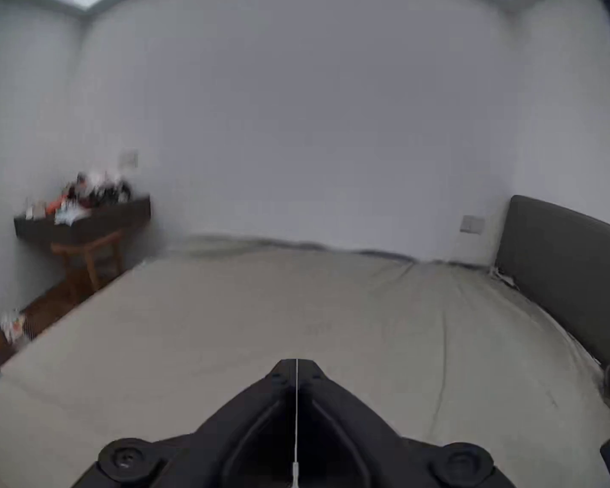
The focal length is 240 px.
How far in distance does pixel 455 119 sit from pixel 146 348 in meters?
1.68

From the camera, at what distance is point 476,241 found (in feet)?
4.06

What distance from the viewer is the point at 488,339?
63.3cm

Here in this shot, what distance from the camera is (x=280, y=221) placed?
1.33 m

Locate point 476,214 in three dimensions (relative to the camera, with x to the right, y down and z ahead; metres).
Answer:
(1.000, -0.184, 1.195)

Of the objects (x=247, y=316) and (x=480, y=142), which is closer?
(x=247, y=316)

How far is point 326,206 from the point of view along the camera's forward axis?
1.28 meters

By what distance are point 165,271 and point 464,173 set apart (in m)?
1.64

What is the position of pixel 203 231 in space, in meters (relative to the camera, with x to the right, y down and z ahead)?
(-0.613, -0.079, 1.389)

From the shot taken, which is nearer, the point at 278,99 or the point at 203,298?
the point at 203,298

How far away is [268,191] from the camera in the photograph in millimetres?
1285

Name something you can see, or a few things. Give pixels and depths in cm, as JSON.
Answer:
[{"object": "cluttered dark wooden table", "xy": [86, 221], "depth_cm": 85.8}]

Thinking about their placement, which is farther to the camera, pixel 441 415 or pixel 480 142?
pixel 480 142

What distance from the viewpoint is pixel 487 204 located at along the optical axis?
1167 mm

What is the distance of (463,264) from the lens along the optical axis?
1.29 m

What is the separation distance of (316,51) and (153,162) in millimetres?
1160

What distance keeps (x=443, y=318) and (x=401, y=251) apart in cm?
58.3

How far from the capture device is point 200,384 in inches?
18.15
